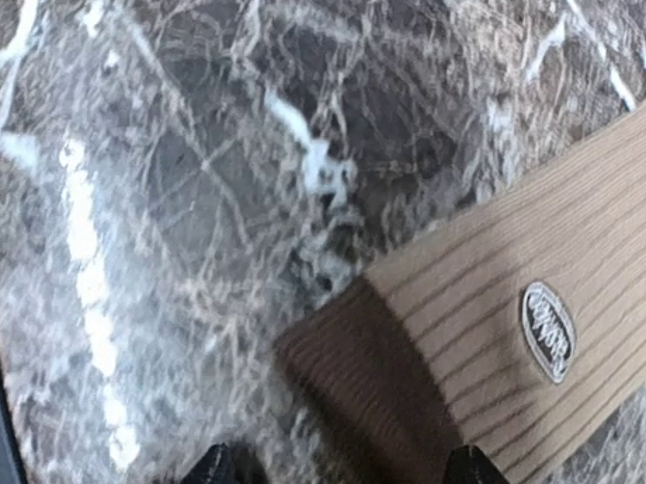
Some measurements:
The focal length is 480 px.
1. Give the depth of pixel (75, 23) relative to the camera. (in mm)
Around 109 millimetres.
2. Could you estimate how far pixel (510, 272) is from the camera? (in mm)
Around 118 millimetres.
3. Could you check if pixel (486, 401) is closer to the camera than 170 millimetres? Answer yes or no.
Yes.
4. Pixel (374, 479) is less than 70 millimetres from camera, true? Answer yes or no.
No.
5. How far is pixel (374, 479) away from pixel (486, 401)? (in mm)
Around 33 millimetres.
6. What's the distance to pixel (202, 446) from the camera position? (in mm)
Around 99 millimetres.
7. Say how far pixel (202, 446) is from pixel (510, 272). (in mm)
Around 86 millimetres.
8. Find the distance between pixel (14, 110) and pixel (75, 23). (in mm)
Around 29 millimetres.
